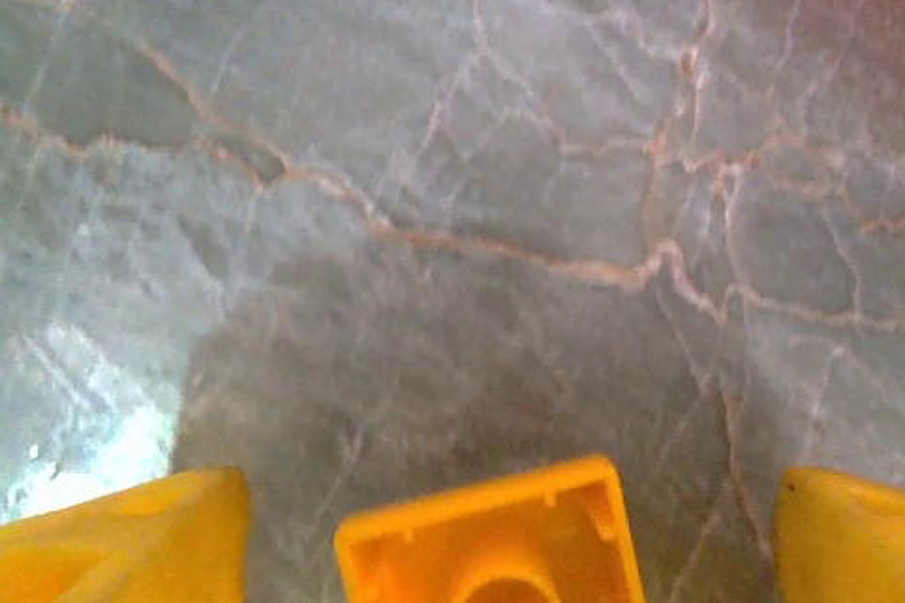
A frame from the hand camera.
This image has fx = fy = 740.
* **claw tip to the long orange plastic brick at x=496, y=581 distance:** 1 centimeter
